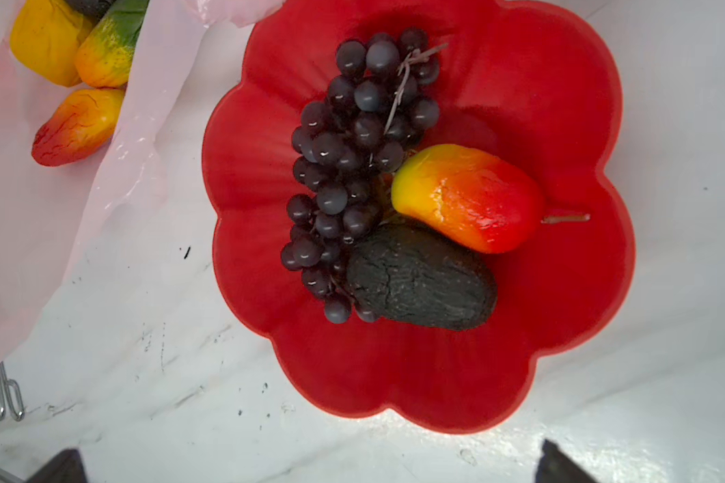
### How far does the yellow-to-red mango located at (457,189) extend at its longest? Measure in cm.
7.3 centimetres

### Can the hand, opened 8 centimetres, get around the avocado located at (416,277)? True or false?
True

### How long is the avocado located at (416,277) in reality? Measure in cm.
8.1 centimetres

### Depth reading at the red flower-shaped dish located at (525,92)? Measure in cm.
23.8 centimetres

